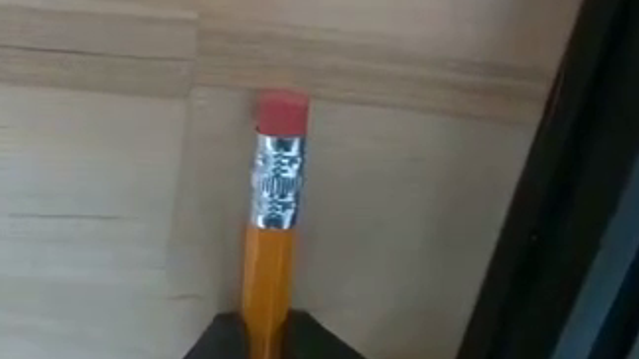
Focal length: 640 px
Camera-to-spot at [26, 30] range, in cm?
~8 centimeters.
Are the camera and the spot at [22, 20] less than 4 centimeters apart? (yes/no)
No.
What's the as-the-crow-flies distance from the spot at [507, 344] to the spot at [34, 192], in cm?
~8 centimeters.
